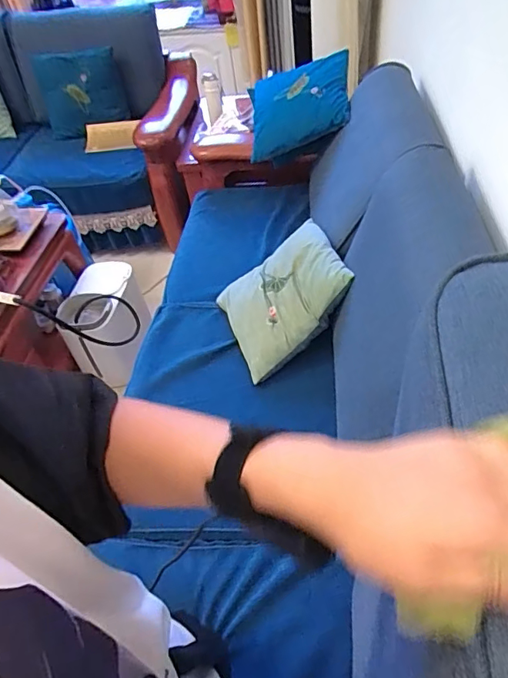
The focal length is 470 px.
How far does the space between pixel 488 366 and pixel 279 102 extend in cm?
150.0

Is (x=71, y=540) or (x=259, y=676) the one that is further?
(x=259, y=676)

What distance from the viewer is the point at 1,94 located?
7.524ft

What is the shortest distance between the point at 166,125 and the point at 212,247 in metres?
0.791

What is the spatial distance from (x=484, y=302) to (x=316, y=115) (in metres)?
1.314

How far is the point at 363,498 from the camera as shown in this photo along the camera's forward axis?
235mm

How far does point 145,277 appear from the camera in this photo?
2187 millimetres

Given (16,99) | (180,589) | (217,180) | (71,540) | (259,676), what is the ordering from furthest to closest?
(16,99) > (217,180) > (180,589) > (259,676) > (71,540)

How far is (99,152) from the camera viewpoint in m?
2.178

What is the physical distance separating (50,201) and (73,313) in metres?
0.571

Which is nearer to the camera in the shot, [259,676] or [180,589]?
[259,676]

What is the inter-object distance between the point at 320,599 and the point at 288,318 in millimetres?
620

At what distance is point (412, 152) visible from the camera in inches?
38.84

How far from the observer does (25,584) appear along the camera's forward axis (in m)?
0.212

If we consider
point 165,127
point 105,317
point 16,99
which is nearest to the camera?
point 105,317

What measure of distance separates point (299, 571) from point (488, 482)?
735 mm

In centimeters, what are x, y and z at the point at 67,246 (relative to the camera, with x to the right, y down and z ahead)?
(-63.5, -31.7, 168.8)

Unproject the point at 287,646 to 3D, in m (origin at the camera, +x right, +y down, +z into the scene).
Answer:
(0.060, 0.533, 0.810)

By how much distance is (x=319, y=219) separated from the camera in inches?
51.97

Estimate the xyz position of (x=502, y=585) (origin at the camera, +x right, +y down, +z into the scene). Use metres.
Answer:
(0.110, 0.109, 0.198)

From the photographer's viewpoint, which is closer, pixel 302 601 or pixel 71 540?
pixel 71 540

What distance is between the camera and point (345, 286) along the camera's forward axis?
1099 mm

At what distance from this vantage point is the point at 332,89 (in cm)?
148.7
